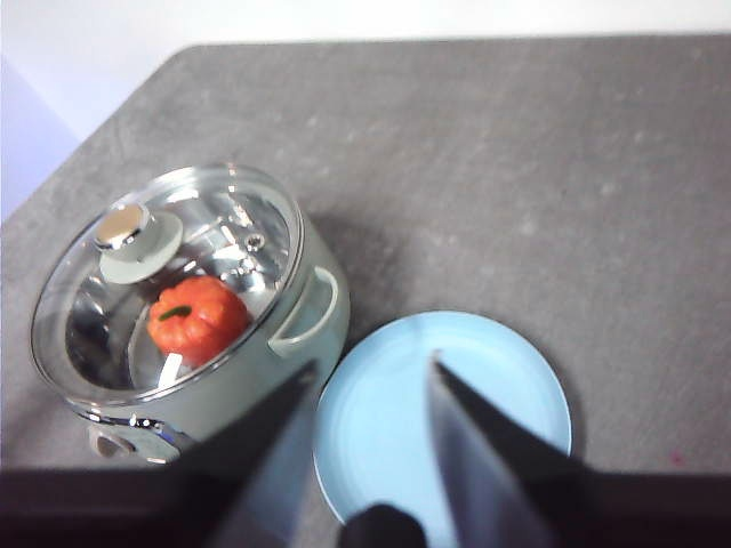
Find the depth of the spot at pixel (299, 445). (in cm) Number only. Answer: 10.6
Find the depth of the spot at pixel (353, 512). (in cm) Number only. Answer: 38.8
Find the depth of the spot at pixel (216, 272). (in cm) Number only. Answer: 52.8
Find the depth of the spot at pixel (217, 199). (in cm) Number only. Answer: 49.5
Find the depth of the spot at pixel (376, 411). (in cm) Number only. Answer: 44.3
